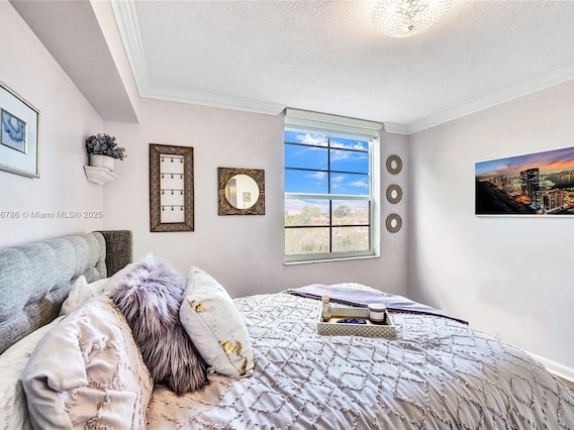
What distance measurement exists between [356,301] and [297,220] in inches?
56.8

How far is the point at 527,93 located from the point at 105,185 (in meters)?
3.72

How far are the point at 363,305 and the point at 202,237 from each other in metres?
1.62

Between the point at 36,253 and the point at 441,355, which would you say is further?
the point at 441,355

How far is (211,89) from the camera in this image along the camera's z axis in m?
2.61

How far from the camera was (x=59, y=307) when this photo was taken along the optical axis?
1.22m

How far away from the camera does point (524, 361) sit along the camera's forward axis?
1244 mm

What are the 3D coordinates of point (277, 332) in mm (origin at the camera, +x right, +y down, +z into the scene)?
(-47, 613, 1503)

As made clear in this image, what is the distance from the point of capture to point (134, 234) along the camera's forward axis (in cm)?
256

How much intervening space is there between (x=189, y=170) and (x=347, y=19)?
1.77 meters

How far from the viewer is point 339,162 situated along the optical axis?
11.4 ft

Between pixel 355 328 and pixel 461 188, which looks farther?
pixel 461 188

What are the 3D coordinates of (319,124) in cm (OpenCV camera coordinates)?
(37, -101, 321)

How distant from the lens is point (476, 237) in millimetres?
2884

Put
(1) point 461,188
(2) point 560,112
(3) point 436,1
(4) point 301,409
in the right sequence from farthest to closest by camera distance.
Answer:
(1) point 461,188
(2) point 560,112
(3) point 436,1
(4) point 301,409

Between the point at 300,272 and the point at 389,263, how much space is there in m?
1.24

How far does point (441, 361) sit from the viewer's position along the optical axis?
47.3 inches

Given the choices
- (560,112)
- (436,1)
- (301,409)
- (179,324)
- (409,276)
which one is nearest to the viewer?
(301,409)

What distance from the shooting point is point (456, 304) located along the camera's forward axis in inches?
122

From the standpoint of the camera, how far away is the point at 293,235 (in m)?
3.22

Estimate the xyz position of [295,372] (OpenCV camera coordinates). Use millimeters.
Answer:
(36, 636, 1158)

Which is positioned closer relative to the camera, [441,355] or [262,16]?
[441,355]

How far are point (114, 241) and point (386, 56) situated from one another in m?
2.40
